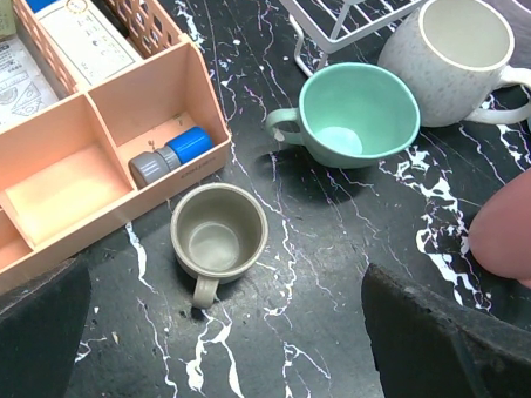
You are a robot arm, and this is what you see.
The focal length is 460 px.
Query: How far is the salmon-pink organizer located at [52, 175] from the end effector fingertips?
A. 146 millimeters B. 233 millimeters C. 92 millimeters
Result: B
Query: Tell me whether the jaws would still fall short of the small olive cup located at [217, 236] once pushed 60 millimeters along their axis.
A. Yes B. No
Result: A
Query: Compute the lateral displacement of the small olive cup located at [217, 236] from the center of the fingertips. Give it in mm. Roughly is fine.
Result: 9 millimeters to the left
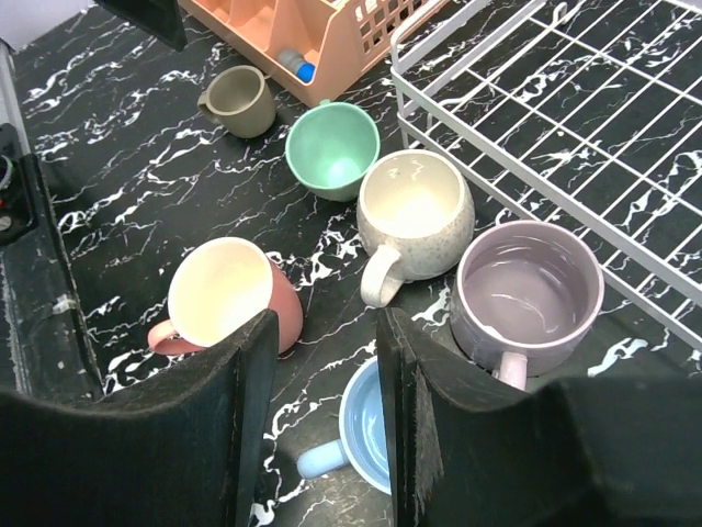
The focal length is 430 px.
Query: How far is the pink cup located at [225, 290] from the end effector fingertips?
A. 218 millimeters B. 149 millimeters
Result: A
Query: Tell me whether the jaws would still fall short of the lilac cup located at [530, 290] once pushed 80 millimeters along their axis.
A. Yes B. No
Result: A
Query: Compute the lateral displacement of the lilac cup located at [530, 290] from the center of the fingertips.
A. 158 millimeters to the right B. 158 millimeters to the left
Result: A
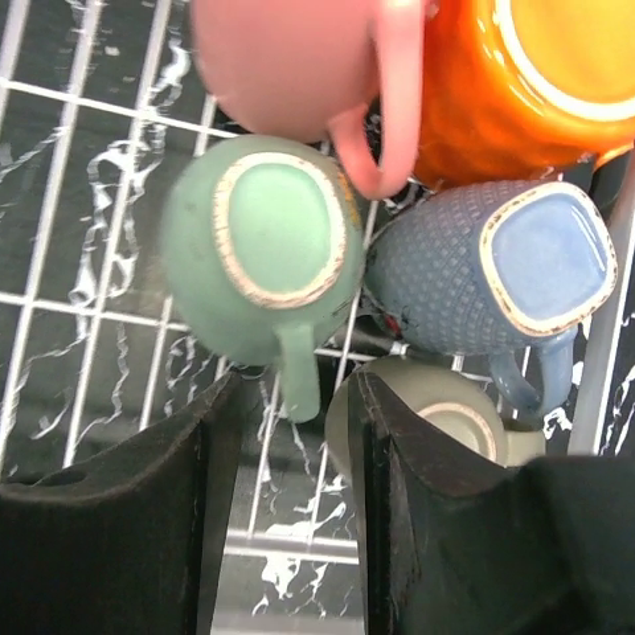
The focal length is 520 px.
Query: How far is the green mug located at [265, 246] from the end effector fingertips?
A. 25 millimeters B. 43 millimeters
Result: B
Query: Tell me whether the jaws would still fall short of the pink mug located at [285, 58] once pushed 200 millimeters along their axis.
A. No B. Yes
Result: A
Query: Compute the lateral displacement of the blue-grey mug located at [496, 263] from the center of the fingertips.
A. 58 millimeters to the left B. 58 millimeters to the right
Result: B
